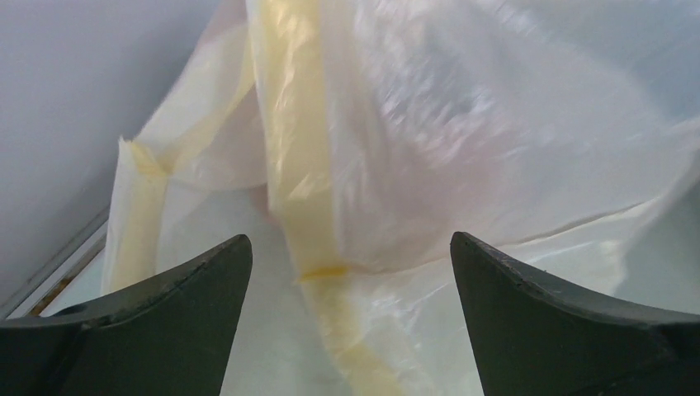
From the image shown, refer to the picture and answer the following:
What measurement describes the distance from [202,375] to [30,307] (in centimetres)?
26.5

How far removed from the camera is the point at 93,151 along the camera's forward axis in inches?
13.09

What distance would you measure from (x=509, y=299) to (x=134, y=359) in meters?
0.09

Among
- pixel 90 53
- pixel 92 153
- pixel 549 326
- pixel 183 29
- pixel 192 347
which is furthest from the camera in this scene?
pixel 183 29

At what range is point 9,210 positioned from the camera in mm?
280

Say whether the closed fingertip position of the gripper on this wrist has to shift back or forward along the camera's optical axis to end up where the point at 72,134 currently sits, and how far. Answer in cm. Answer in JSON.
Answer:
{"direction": "forward", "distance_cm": 15.9}

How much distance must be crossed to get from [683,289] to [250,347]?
34.8 cm

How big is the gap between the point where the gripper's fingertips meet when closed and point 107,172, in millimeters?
324

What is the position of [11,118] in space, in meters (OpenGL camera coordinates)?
(-0.252, 0.060, -0.261)

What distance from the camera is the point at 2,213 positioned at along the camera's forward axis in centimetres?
27.6

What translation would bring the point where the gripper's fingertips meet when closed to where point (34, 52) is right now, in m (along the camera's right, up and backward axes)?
(-0.234, 0.127, -0.111)

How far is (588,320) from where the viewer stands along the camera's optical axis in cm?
6.4

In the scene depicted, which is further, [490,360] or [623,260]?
[623,260]

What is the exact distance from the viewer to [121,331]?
0.228 feet

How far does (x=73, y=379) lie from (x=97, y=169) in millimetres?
354

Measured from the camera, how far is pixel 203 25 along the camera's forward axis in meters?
0.41

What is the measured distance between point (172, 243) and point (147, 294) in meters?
0.23

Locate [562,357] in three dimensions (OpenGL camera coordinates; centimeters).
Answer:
(4.3, -3.2, -7.2)

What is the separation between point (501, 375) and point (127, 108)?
0.40m

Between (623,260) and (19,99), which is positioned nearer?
(19,99)

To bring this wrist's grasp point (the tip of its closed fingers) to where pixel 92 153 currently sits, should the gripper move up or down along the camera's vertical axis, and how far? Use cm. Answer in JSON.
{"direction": "up", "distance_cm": 6.1}

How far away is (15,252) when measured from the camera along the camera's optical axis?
11.57 inches

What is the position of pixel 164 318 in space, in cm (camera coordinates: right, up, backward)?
(-4.5, -2.9, -8.5)

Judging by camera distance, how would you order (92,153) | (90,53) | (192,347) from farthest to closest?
(92,153)
(90,53)
(192,347)

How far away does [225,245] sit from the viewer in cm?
12.9

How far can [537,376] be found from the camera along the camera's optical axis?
0.266 feet

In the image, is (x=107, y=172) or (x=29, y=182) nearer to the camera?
(x=29, y=182)
